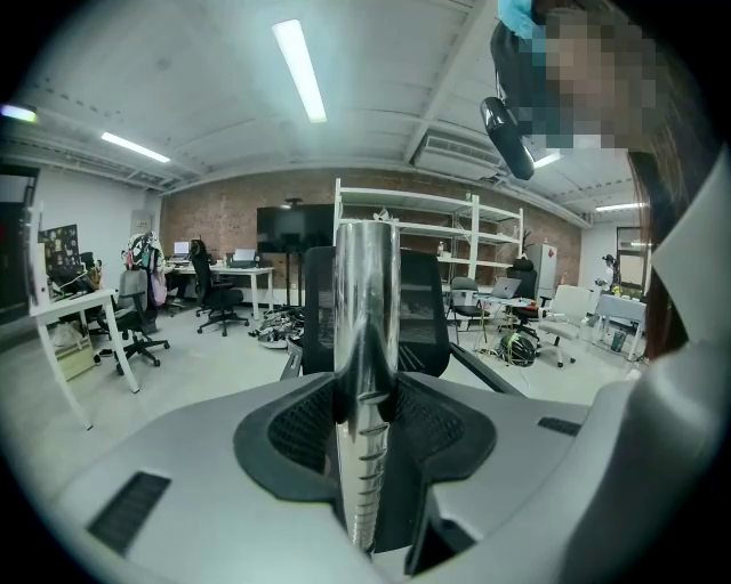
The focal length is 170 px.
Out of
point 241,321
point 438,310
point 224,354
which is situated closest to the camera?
point 438,310

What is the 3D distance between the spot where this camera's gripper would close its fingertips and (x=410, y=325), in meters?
0.497

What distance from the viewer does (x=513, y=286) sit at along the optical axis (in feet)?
4.549

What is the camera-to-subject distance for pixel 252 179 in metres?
2.762

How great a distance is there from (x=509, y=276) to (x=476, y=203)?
1316 millimetres

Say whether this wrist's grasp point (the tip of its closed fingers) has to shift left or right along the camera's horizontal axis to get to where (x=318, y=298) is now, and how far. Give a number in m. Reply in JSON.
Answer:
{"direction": "left", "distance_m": 0.152}

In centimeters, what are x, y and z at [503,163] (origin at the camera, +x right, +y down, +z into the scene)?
(269.6, -244.4, 237.6)

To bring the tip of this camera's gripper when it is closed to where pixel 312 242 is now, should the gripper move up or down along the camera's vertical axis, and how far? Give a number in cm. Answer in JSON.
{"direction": "up", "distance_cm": 78.5}

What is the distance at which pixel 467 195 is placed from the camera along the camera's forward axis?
2368mm

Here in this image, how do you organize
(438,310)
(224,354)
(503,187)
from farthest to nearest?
1. (503,187)
2. (224,354)
3. (438,310)

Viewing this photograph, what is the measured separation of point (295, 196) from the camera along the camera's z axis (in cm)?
284.5

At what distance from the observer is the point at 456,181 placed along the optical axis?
2.864 meters

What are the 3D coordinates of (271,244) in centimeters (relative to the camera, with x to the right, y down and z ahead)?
(-149.9, -72.4, 257.0)

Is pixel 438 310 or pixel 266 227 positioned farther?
pixel 266 227

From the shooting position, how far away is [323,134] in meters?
2.241

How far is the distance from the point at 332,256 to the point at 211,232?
3.960 metres

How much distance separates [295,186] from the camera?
2.819 m

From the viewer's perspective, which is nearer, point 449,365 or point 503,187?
point 449,365

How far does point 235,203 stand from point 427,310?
13.079ft

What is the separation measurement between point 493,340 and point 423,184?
2907 millimetres

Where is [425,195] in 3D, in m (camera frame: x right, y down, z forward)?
(0.887, -1.358, 2.254)

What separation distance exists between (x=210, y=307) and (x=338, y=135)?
3.233 m

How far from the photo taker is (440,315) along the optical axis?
58.3cm

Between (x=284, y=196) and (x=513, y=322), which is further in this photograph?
(x=284, y=196)

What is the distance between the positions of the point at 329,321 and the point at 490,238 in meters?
3.158

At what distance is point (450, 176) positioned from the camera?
278.8 centimetres

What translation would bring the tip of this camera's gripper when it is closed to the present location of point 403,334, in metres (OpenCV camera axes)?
(0.128, 0.103, 0.463)
